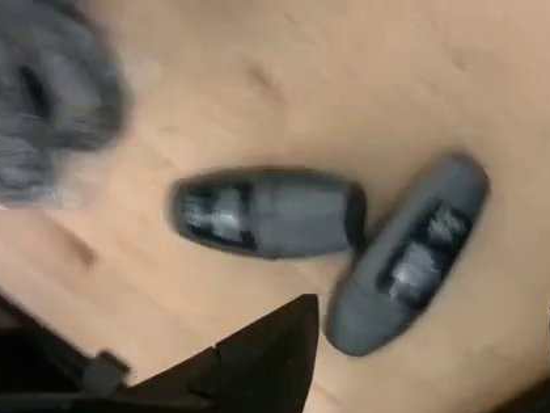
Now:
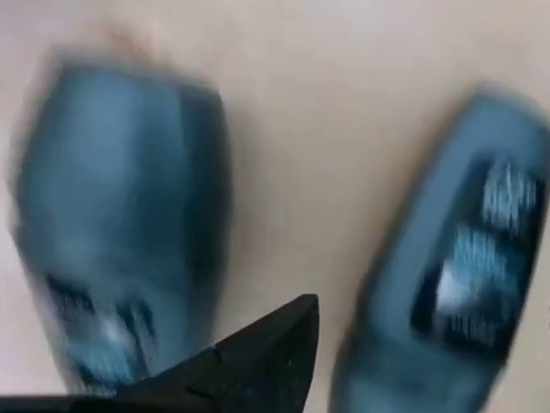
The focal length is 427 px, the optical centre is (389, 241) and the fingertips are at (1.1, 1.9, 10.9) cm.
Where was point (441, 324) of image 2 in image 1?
[391, 288]
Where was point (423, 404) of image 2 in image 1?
[373, 319]
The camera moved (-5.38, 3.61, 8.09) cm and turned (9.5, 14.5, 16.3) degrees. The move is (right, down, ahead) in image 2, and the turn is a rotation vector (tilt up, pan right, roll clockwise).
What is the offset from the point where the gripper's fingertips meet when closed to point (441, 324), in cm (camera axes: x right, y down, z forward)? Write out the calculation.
Match in image 1: (391, 288)
Lens distortion: small
Without the rotation = (391, 288) rotated by (-9.5, -14.5, -16.3) degrees = (305, 377)
Parallax in x = 305 - 441 = -136 px
Pixels from centre = 305 - 389 = -84 px
Depth = (focal length × move right - pixels from centre × move ahead) / parallax = (427 × (-5.38) - (-84) × 8.09) / (-136) = (-2297.26 - (-679.56)) / (-136) = -1617.7 / (-136) = 11.9 cm
Right of the camera = (x - centre x) × depth / focal length = (441 - 389) × 11.9 / 427 = 1.4 cm
Down from the camera = (y - centre y) × depth / focal length = (324 - 241) × 11.9 / 427 = 2.3 cm
From the fingertips = (right, down, depth) - fingertips = (1.4, 2.3, 11.9) - (1.1, 1.9, 10.9) = (0.3, 0.4, 1.0) cm
Between the fingers? maybe
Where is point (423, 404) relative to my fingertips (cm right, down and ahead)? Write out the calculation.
Match in image 1: (373, 319)
Lens distortion: small
Without the rotation = (373, 319) rotated by (-9.5, -14.5, -16.3) degrees = (295, 417)
Parallax in x = 295 - 423 = -128 px
Pixels from centre = 295 - 389 = -94 px
Depth = (focal length × move right - pixels from centre × move ahead) / parallax = (427 × (-5.38) - (-94) × 8.09) / (-128) = (-2297.26 - (-760.46)) / (-128) = -1536.8 / (-128) = 12.0 cm
Right of the camera = (x - centre x) × depth / focal length = (423 - 389) × 12.0 / 427 = 1.0 cm
Down from the camera = (y - centre y) × depth / focal length = (404 - 241) × 12.0 / 427 = 4.6 cm
From the fingertips = (right, down, depth) - fingertips = (1.0, 4.6, 12.0) - (1.1, 1.9, 10.9) = (-0.1, 2.7, 1.1) cm
Between the fingers? no
